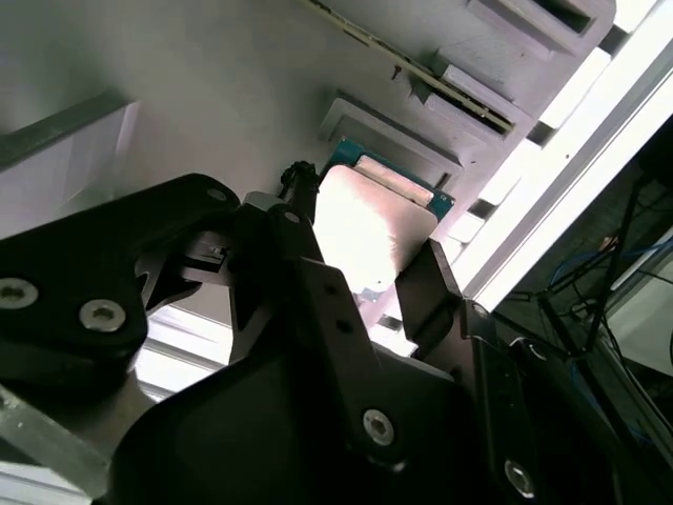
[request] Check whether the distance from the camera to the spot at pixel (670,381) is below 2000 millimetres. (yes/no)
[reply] yes
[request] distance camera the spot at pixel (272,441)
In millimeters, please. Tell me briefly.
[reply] About 63 millimetres.
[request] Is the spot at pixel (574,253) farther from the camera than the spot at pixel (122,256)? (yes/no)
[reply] yes
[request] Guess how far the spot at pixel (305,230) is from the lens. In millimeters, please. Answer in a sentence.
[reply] It's 111 millimetres away.
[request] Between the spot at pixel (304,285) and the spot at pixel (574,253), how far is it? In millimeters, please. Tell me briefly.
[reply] ~1281 millimetres
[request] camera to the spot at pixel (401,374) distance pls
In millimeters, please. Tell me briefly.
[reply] About 87 millimetres from the camera.
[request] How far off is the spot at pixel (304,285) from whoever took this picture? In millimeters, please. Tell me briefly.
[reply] 87 millimetres from the camera.
